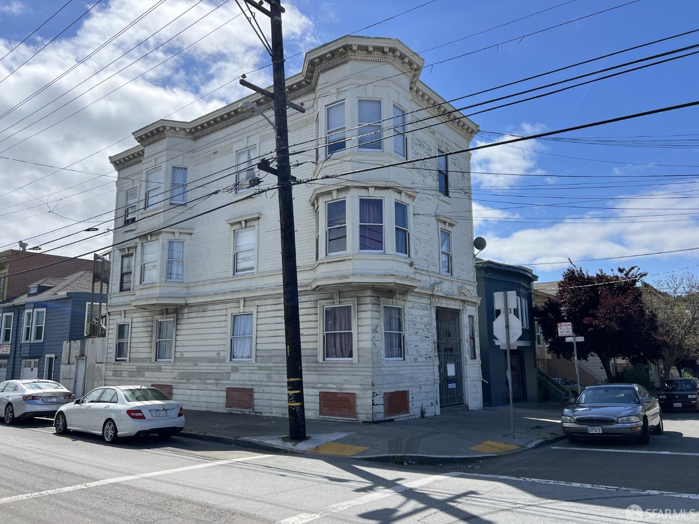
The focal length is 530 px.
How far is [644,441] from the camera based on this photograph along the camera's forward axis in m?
12.1

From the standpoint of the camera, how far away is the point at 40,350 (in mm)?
31219

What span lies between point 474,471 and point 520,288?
1801 centimetres

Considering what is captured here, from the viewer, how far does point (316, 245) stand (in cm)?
1766

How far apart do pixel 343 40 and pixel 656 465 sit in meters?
14.2

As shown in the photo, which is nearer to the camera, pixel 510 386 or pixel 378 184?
pixel 510 386

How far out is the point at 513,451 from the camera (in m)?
11.7

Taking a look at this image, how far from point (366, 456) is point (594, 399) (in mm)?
6367

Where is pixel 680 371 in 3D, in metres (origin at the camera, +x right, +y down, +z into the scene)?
(27.32, 9.08, 43.44)

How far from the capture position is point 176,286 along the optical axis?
71.3 ft

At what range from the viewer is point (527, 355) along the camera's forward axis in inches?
1035

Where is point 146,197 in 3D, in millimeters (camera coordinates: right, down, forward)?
(-9160, -2917, 23703)

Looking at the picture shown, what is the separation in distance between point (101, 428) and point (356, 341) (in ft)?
23.7

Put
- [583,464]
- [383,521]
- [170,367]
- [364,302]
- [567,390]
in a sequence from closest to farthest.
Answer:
[383,521] < [583,464] < [364,302] < [170,367] < [567,390]

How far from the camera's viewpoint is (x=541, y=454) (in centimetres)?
1144

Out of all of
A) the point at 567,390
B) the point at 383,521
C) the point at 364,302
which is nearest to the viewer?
the point at 383,521

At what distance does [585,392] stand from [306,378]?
27.1 feet

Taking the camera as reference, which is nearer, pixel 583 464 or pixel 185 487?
pixel 185 487

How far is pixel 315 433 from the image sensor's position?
44.6 ft

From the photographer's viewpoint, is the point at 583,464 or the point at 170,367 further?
the point at 170,367

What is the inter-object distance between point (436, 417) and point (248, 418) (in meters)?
6.25

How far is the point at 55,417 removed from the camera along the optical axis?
1492cm

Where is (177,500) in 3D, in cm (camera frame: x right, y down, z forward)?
(-236, 328, 722)
